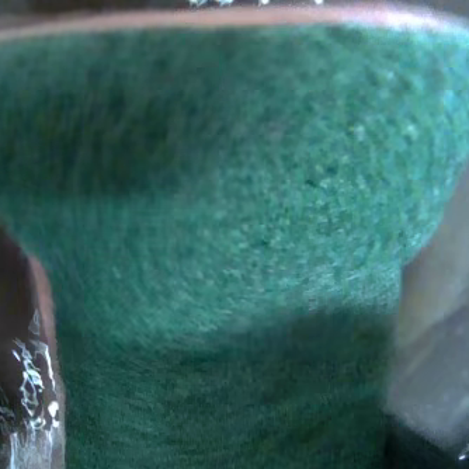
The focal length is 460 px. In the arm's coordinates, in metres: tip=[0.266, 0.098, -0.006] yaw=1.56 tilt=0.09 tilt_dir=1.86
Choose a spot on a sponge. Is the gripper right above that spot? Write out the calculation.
Sponge: pixel (219, 160)
Where the gripper would land: (171, 415)
Offset right in the image ~ 0.006 m
Offset up in the image ~ 0.055 m
Image right, in the arm's axes = (cos(yaw), sin(yaw)) = (cos(1.56), sin(1.56)) = (0.011, 1.000)
Image up, in the arm's axes = (-sin(yaw), cos(yaw)) = (-1.000, 0.011)
Move = offset right * image right + offset up * image up = 0.006 * (0.011, 1.000) + 0.055 * (-1.000, 0.011) = (-0.055, 0.007) m
Target = tip + move = (0.266, 0.098) + (-0.055, 0.007) = (0.211, 0.105) m
Length of the move = sqrt((-0.055)**2 + 0.007**2) = 0.055 m
Lined up (within 0.02 m)? 0.055 >= 0.02, so no
